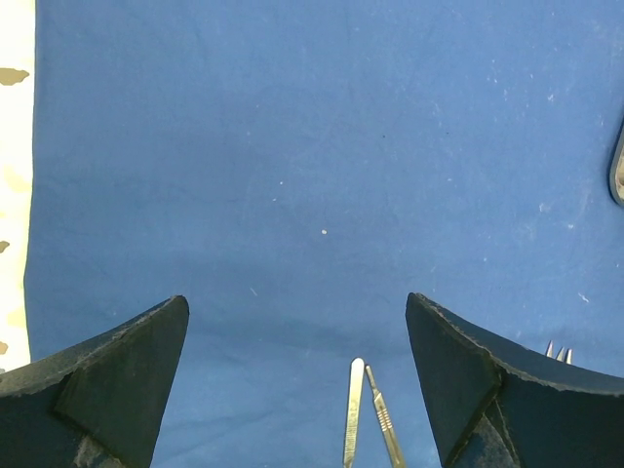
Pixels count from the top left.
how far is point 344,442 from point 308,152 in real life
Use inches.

about 9.4 in

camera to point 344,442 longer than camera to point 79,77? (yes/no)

yes

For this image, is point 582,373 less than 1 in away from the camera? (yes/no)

no

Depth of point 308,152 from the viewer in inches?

about 10.9 in

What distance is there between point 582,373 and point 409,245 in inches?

about 9.4 in

